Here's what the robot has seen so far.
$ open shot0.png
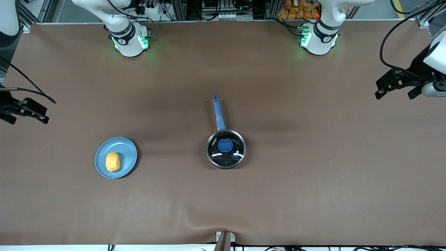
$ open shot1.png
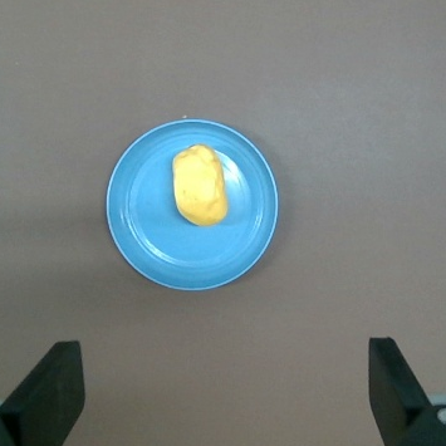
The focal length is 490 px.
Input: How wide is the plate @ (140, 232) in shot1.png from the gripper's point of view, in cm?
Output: 19.9 centimeters
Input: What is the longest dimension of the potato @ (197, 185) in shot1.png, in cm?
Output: 8.9 centimeters
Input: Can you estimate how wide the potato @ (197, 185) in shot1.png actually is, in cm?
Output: 5.5 centimeters
